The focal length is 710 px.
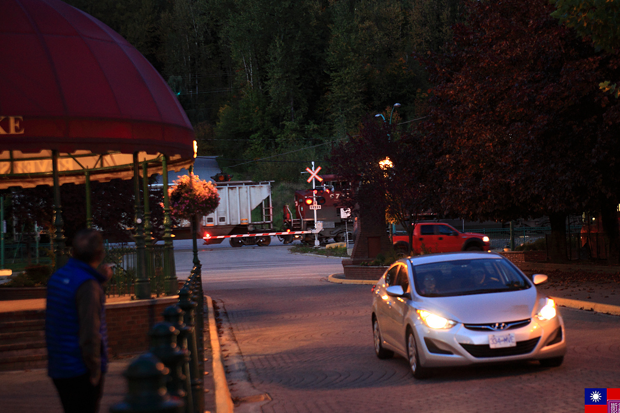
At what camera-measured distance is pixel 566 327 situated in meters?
12.7

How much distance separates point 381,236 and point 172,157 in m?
15.9

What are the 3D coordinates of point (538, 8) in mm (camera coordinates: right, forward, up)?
(6757, 20991, 5874)

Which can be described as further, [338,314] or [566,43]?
[566,43]

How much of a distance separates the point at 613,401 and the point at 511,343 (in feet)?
4.94

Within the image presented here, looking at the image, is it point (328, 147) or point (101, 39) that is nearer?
point (101, 39)

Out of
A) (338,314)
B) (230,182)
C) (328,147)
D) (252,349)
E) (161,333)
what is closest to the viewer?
(161,333)

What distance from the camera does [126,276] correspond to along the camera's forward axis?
12.2 metres

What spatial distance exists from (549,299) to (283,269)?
72.4 feet

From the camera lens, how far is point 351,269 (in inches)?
1004

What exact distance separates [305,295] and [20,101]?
1172 centimetres

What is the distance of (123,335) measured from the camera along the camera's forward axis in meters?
11.2

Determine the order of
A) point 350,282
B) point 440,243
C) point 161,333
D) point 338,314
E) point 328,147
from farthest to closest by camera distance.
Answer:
point 328,147
point 440,243
point 350,282
point 338,314
point 161,333

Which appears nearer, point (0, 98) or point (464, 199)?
point (0, 98)

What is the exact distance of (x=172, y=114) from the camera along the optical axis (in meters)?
12.2

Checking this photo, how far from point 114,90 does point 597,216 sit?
21.2m

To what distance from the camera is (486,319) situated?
8.49 metres

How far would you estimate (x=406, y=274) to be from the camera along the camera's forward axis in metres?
10.1

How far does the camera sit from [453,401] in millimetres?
7618

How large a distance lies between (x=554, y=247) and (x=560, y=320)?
18.0 metres

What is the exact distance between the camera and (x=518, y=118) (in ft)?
67.6

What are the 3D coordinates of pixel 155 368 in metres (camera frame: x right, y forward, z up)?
(-0.57, 2.61, -0.60)

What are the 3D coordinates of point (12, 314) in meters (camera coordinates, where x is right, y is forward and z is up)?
(-4.59, 10.88, -1.66)
